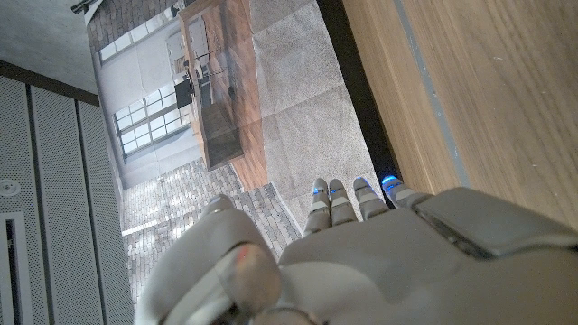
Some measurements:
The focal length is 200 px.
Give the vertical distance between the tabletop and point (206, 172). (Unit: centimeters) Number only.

49.2

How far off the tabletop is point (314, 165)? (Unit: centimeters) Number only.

18.6

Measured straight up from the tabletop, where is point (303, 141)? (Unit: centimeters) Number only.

19.8

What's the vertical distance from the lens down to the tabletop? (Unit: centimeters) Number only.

14.5

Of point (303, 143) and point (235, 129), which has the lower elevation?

point (303, 143)

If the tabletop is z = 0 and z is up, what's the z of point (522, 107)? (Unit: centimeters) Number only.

0.0

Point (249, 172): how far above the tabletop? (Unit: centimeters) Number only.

36.3

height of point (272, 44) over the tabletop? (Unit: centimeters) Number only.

21.3

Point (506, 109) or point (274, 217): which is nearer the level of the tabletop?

point (506, 109)

